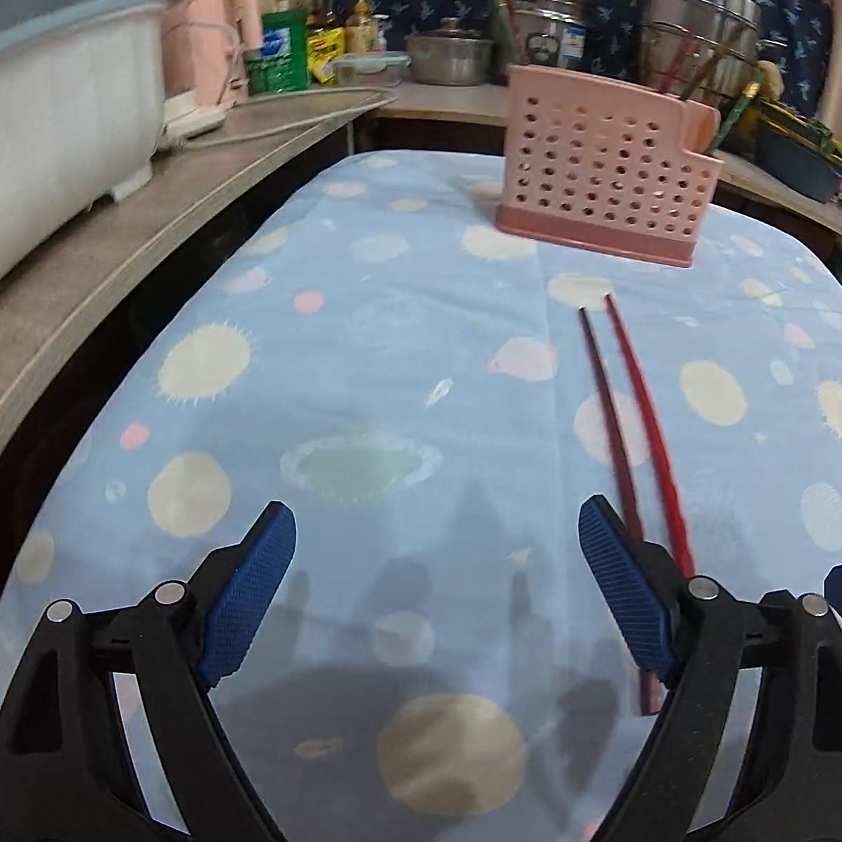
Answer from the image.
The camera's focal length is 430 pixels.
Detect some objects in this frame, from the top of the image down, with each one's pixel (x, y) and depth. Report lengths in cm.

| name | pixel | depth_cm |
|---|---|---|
| stainless steel pot | [450, 55] | 68.1 |
| clear plastic container | [383, 69] | 65.6 |
| pink plastic basket | [610, 166] | 28.6 |
| red chopstick | [682, 554] | 16.0 |
| red chopstick | [651, 694] | 12.1 |

